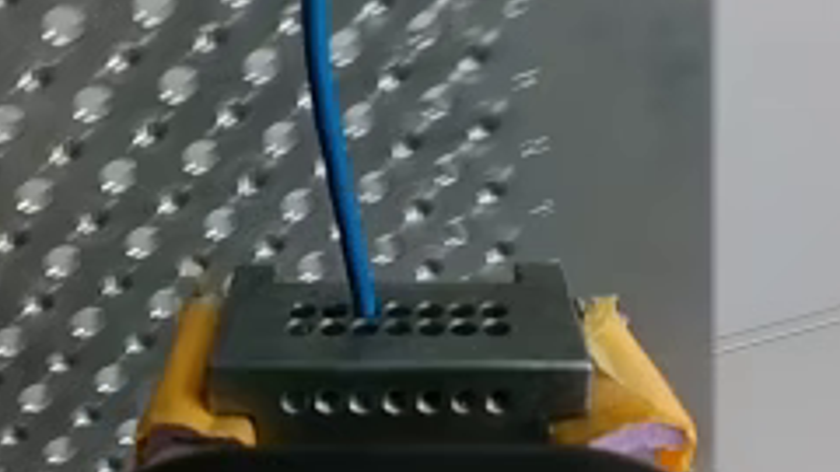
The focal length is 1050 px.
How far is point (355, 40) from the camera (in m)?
0.25
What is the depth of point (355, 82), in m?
0.25
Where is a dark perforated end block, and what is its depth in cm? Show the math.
Pixel: (463, 368)
Edges: (215, 354), (586, 354)
Apparent size = 586 - 215 = 371 px
True size ~ 4.0 cm
Distance from the camera = focal length * true size / apparent size = 1050 * 4.0 / 371 = 11.3 cm
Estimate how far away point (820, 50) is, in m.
1.09
